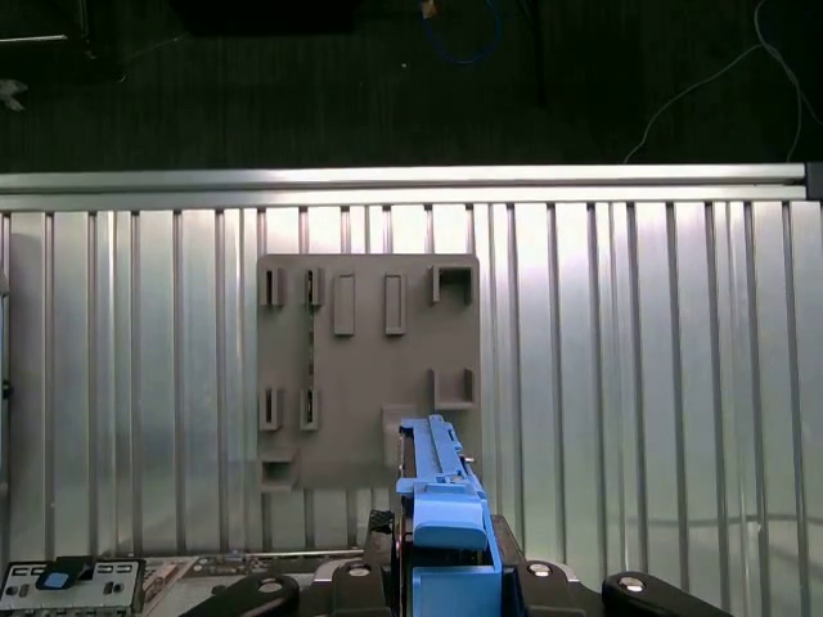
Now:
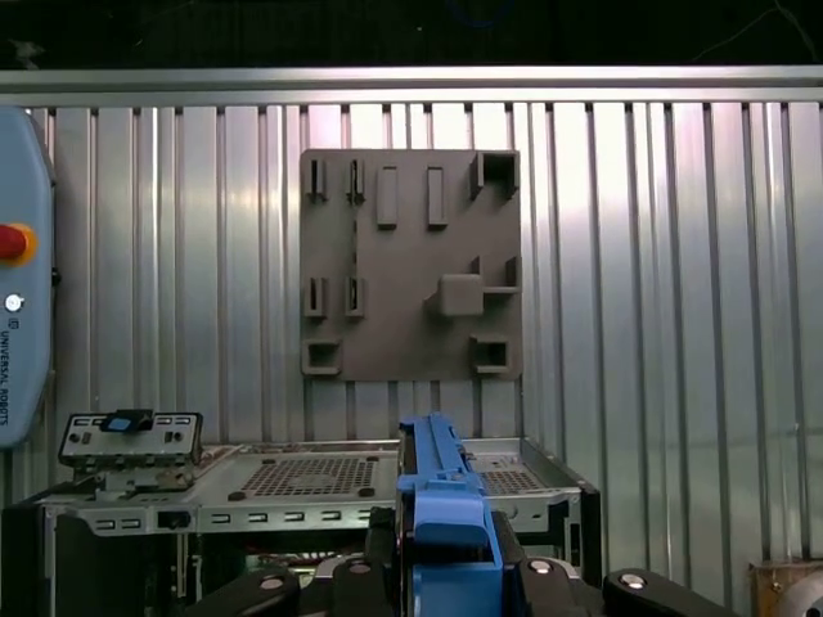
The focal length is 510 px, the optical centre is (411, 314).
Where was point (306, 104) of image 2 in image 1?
[264, 207]
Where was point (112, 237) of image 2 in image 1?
[68, 343]
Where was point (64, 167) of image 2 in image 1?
[19, 273]
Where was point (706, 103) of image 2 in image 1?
[669, 203]
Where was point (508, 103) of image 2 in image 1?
[469, 204]
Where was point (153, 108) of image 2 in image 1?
[109, 212]
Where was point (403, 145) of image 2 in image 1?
[361, 249]
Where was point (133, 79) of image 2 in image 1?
[88, 182]
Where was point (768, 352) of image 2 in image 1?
[730, 455]
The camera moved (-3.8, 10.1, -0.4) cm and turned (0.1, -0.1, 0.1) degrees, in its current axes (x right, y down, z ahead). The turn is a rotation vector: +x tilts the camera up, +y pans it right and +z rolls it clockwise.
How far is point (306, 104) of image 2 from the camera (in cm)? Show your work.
Same point in image 1: (264, 207)
Lens distortion: small
With the camera's turn undone = (264, 207) rotated by (-0.1, 0.1, -0.1) degrees = (265, 208)
Parallax in y = 208 − 104 = 104 px
Pixels from centre = 208 − 314 = -106 px
Depth = (focal length × move down − pixels from centre × move ahead) ÷ parallax = (510 × 10.1 − (-106) × (-0.4)) ÷ 104 = (5151 − 42.4) ÷ 104 = 5108.6 ÷ 104 = 49.1 cm
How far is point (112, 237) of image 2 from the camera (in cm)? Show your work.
Same point in image 1: (68, 343)
Lens distortion: small
With the camera's turn undone = (68, 343) rotated by (-0.1, 0.1, -0.1) degrees = (69, 344)
Parallax in y = 344 − 237 = 107 px
Pixels from centre = 344 − 314 = 30 px
Depth = (focal length × move down − pixels from centre × move ahead) ÷ parallax = (510 × 10.1 − 30 × (-0.4)) ÷ 107 = (5151 − (-12)) ÷ 107 = 5163 ÷ 107 = 48.3 cm
